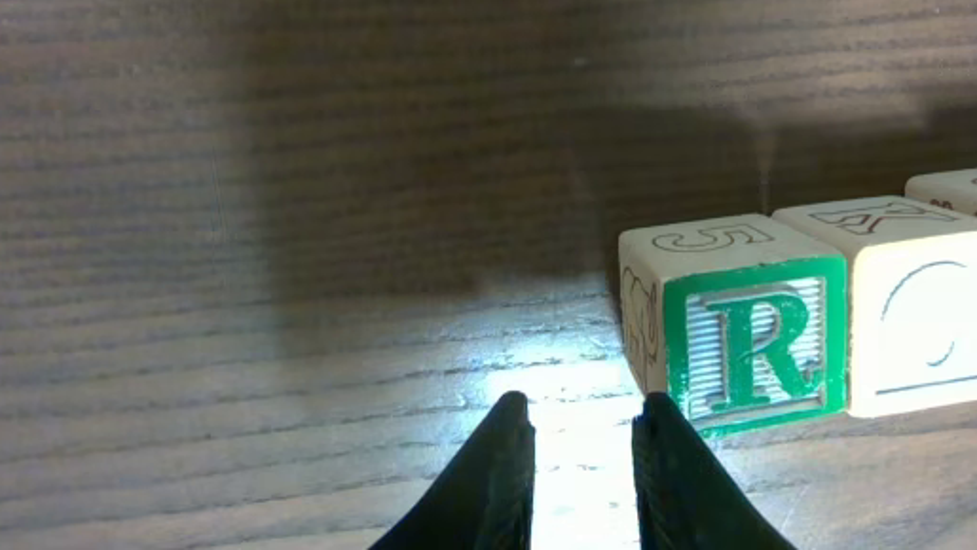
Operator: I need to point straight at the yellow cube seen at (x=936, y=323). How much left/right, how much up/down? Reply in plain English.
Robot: Shift 5.9 cm to the right and 1.2 cm up.
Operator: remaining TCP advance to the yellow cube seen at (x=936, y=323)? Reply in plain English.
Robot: Approximately 1.1 cm.
